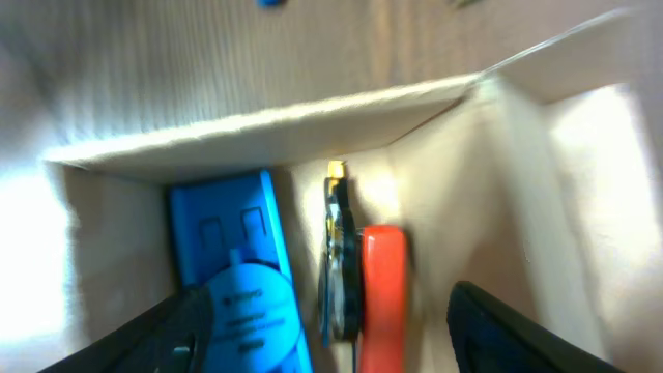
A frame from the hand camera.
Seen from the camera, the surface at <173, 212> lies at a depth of 17.0 centimetres.
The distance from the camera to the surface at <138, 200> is 14.0 centimetres.
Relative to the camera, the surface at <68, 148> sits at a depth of 18.5 centimetres.
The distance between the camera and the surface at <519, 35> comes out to 22.6 centimetres.
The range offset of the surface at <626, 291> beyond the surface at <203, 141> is 9.4 centimetres.
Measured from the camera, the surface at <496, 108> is 11.0 centimetres away.
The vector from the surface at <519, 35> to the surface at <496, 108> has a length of 15.7 centimetres.
